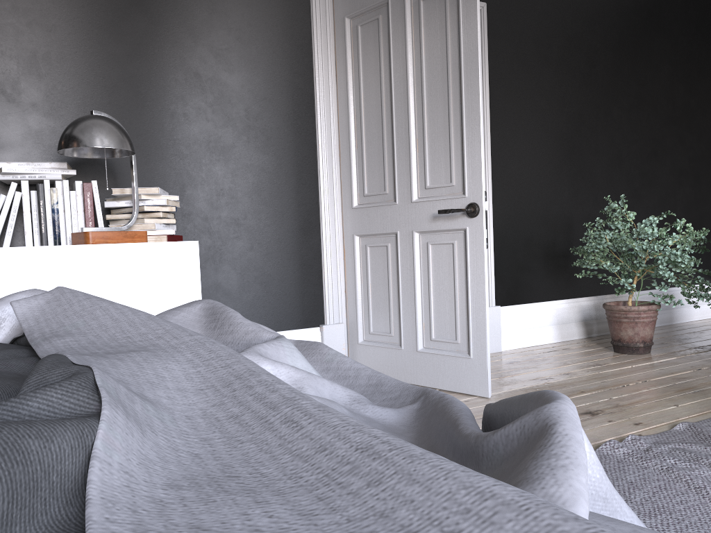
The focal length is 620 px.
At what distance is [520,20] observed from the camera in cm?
461

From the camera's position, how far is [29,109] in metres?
3.08

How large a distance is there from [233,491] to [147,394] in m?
0.24

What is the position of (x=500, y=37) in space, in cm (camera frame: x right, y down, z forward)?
(107, -178, 452)

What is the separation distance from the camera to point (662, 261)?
3952mm

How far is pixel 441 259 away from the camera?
3.40 m

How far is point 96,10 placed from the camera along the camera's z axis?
3212mm

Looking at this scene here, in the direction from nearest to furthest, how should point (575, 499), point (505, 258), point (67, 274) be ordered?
point (575, 499)
point (67, 274)
point (505, 258)

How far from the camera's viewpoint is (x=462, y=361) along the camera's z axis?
3.32 meters

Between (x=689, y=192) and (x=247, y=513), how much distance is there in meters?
6.23

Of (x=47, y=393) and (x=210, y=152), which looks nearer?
(x=47, y=393)

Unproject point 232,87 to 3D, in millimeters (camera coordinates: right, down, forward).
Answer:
(-711, -1112, 3571)

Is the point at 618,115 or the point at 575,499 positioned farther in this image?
the point at 618,115

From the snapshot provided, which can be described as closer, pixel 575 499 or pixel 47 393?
pixel 575 499

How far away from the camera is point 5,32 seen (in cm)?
302

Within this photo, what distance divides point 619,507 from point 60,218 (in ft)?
9.24

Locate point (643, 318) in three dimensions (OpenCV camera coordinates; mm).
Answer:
(1944, 271, 4158)

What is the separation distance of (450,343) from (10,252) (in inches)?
85.5

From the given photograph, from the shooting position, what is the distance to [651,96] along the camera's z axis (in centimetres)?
536

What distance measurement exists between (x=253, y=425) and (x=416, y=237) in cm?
305

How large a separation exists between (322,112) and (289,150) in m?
0.33

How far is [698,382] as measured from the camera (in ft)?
11.1

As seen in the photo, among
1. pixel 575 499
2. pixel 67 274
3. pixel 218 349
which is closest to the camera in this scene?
pixel 575 499
